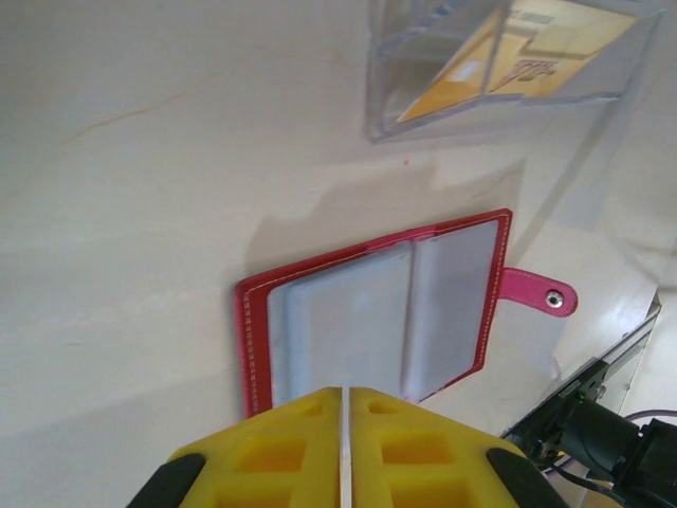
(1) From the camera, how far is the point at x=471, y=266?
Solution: It's 21.4 centimetres away.
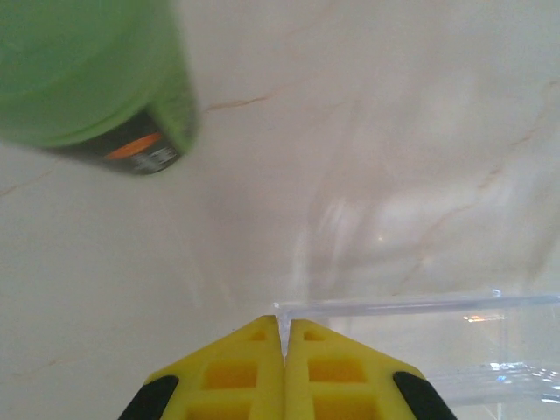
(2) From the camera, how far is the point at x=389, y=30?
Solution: It's 16.3 centimetres away.
